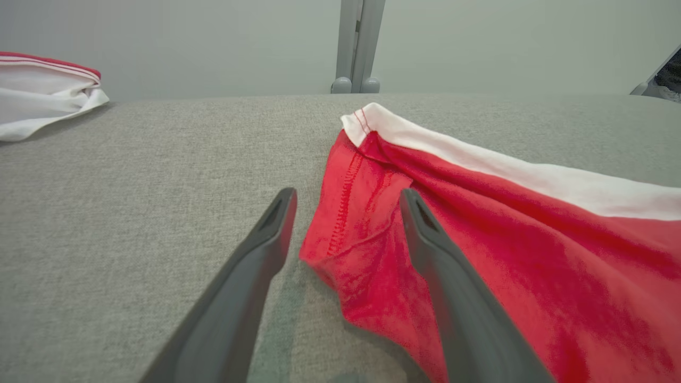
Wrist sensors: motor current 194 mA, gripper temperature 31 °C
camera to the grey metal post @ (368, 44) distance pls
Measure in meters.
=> ~0.497 meters
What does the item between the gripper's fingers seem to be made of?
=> It seems to be made of soft fabric.
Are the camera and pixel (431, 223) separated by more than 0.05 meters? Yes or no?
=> Yes
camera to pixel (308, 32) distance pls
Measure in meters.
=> ~0.452 meters
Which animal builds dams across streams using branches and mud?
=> The beaver
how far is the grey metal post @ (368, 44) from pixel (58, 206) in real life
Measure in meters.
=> ~0.503 meters
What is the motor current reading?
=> 194 mA
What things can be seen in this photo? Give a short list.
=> Gripper fingers, pieces of cloth, a grey surface, grey posts
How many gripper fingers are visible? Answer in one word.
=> Two
